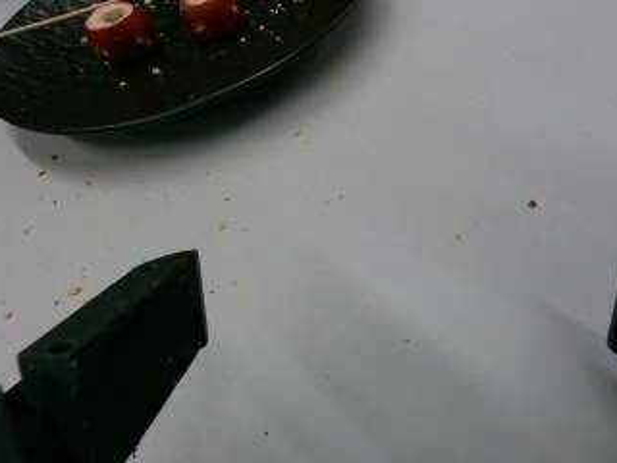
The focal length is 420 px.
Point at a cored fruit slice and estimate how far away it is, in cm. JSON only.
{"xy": [201, 22], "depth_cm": 20.4}
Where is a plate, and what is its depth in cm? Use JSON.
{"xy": [51, 89], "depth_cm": 19.9}
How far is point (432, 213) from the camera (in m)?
0.139
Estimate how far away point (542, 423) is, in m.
0.099
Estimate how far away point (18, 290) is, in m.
0.152
